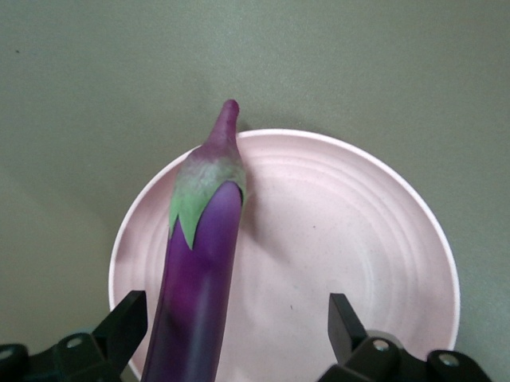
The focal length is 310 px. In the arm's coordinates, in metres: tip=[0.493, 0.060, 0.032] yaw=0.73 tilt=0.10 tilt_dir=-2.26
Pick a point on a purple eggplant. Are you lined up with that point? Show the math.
Purple eggplant: pixel (208, 196)
Going straight down, the gripper lands at: (246, 286)
Offset right in the image: about -0.010 m
Offset up in the image: about 0.062 m
Image right, in the arm's axes = (cos(yaw), sin(yaw)) = (cos(0.73), sin(0.73)) = (0.745, 0.667)
Image up, in the arm's axes = (-sin(yaw), cos(yaw)) = (-0.667, 0.745)
Move = offset right * image right + offset up * image up = -0.010 * (0.745, 0.667) + 0.062 * (-0.667, 0.745) = (-0.049, 0.040) m
Goal = tip + move = (0.493, 0.060) + (-0.049, 0.040) = (0.444, 0.100) m
Length of the move = sqrt((-0.049)^2 + 0.040^2) = 0.063 m
Lined up (within 0.02 m)? 0.063 >= 0.02, so no
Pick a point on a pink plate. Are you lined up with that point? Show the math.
Pink plate: pixel (333, 222)
Going straight down, the gripper lands at: (246, 286)
Offset right in the image: about 0.054 m
Offset up in the image: about 0.042 m
Image right, in the arm's axes = (cos(yaw), sin(yaw)) = (cos(0.73), sin(0.73)) = (0.745, 0.667)
Image up, in the arm's axes = (-sin(yaw), cos(yaw)) = (-0.667, 0.745)
Move = offset right * image right + offset up * image up = 0.054 * (0.745, 0.667) + 0.042 * (-0.667, 0.745) = (0.012, 0.067) m
Goal = tip + move = (0.493, 0.060) + (0.012, 0.067) = (0.505, 0.127) m
Length of the move = sqrt(0.012^2 + 0.067^2) = 0.068 m
Lined up (within 0.02 m)? 0.068 >= 0.02, so no
